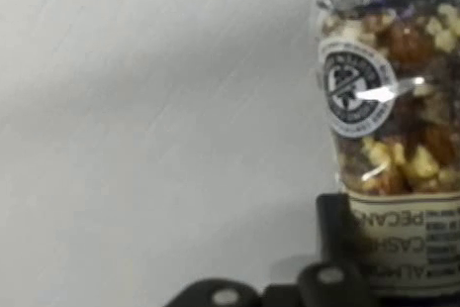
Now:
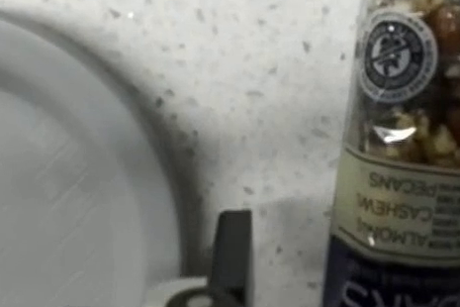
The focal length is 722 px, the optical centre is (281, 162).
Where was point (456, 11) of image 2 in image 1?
moved
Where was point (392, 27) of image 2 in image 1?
moved
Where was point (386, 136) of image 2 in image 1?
moved
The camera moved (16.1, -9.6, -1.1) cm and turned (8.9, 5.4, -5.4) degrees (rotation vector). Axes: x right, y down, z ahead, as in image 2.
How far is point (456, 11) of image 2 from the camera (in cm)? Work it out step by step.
Same point in image 1: it moved, so can't triangulate
Depth by eye ≈ 15.4 cm
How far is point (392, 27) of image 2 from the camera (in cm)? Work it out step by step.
Same point in image 1: it moved, so can't triangulate
Depth by eye ≈ 15.6 cm
